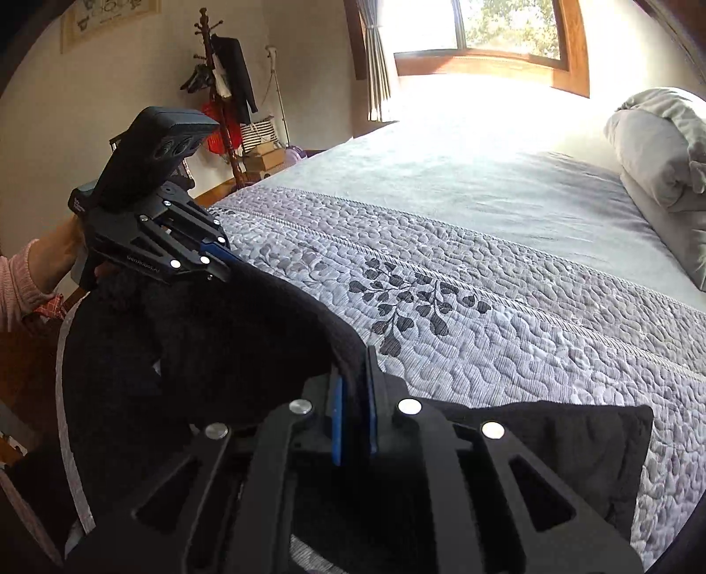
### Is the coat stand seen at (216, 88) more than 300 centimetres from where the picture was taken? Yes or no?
No.

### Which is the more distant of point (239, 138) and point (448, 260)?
Point (239, 138).

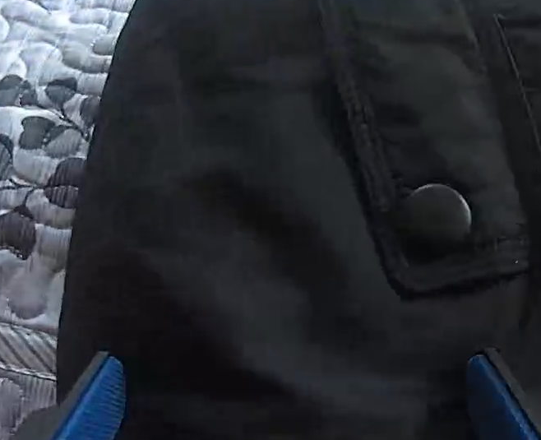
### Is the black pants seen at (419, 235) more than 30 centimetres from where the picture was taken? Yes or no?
No.

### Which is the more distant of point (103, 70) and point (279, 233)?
Point (103, 70).

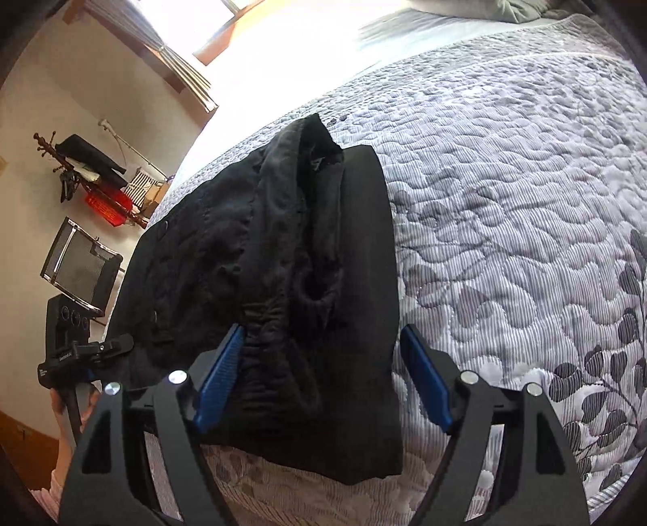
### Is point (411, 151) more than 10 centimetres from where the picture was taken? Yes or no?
Yes.

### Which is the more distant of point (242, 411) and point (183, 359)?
Point (183, 359).

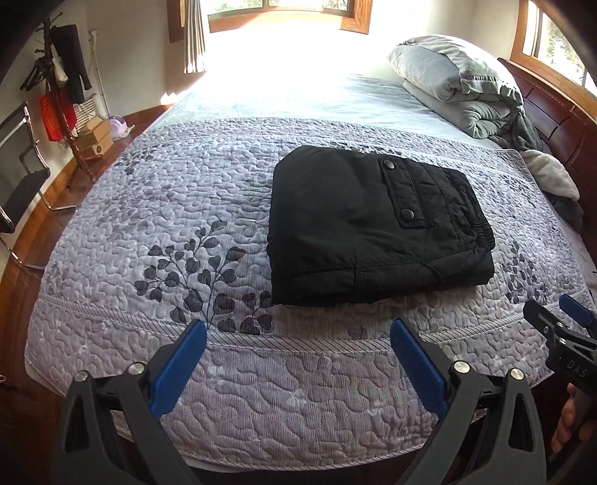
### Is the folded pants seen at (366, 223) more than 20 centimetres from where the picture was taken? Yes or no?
Yes.

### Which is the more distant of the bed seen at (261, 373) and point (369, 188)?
Point (369, 188).

